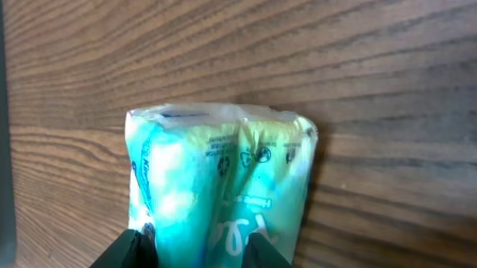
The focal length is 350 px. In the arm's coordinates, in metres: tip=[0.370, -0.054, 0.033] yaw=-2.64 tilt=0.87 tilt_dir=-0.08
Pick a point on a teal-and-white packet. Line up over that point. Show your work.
Teal-and-white packet: at (218, 174)
Where the gripper would land: (189, 249)
Gap right in the image ~ 0.013 m
Gap up in the image ~ 0.024 m
Image right, in the arm's axes = (cos(yaw), sin(yaw)) = (cos(-2.64), sin(-2.64)) = (-0.877, -0.481)
Image up, in the arm's axes = (-sin(yaw), cos(yaw)) = (0.481, -0.877)
Move = gap right * image right + gap up * image up = 0.013 * (-0.877, -0.481) + 0.024 * (0.481, -0.877) = (0.000, -0.027) m
Target = tip + move = (0.370, -0.054) + (0.000, -0.027) = (0.370, -0.081) m
Length of the move = sqrt(0.000**2 + (-0.027)**2) = 0.027 m
Lined up before moving (within 0.02 m)? 0.027 >= 0.02, so no
